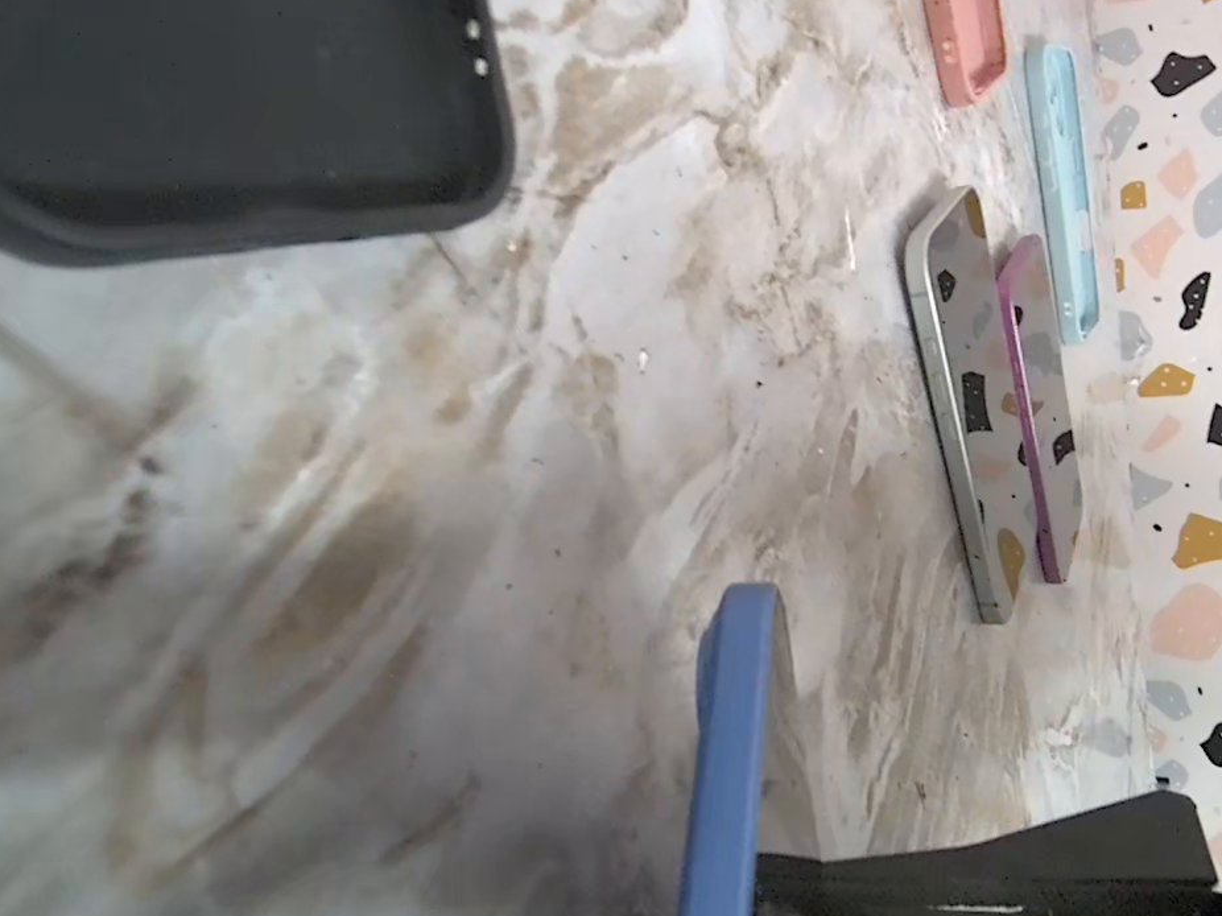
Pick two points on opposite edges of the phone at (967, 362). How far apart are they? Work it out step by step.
Physical size: about 14.6 cm
Edges: (937, 210), (1015, 600)
Size in the image = sqrt((1015 - 937)^2 + (600 - 210)^2) = 398 px
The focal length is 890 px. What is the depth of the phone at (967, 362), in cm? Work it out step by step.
Depth = focal length * physical size / size in the image = 890 * 14.6 / 398 = 32.6 cm
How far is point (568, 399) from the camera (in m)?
0.155
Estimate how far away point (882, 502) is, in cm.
26.7
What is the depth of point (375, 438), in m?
0.122
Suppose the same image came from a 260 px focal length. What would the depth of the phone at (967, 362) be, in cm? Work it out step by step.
Depth = focal length * physical size / size in the image = 260 * 14.6 / 398 = 9.5 cm
